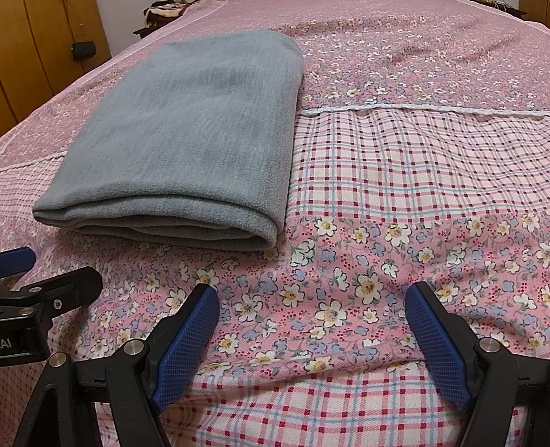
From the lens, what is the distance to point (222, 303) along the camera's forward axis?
0.385ft

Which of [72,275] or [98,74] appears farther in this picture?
[98,74]

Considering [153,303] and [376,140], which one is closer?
[153,303]

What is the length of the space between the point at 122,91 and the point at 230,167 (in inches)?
5.28

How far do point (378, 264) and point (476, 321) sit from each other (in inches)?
1.80

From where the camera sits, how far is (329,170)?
0.459ft

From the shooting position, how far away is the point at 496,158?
0.122m

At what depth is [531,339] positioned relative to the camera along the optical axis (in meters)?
0.071

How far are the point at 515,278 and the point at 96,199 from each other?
18.8 centimetres

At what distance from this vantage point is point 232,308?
115 millimetres

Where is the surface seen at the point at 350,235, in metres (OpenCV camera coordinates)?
(0.030, 0.005, 0.116)

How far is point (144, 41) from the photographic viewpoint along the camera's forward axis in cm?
79.0

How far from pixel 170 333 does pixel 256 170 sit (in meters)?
0.070

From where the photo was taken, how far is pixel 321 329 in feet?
0.330

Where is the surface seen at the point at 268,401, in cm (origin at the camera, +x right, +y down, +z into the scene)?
(-0.4, 6.1, 8.8)

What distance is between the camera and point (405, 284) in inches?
4.08

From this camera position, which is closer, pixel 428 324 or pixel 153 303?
pixel 428 324
